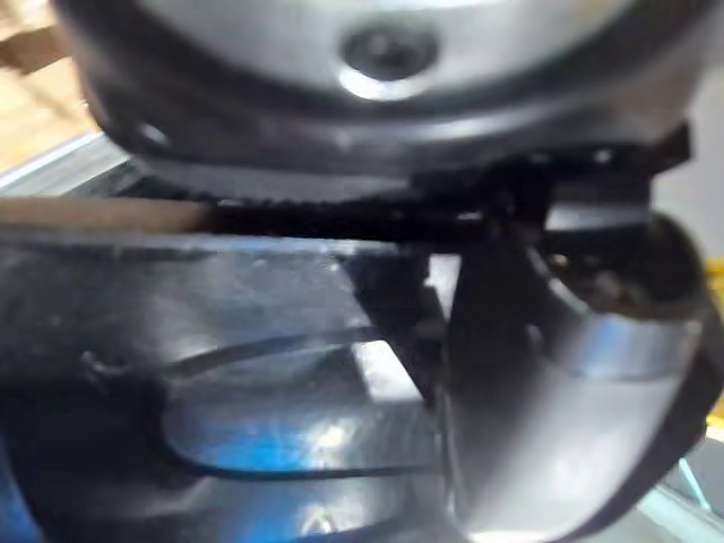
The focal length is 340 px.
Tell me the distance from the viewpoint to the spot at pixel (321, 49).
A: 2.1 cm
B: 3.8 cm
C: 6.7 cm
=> B: 3.8 cm
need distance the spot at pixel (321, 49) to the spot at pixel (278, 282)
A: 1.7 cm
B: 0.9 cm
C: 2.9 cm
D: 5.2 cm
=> D: 5.2 cm
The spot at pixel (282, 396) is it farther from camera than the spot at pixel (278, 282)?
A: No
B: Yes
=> B: Yes
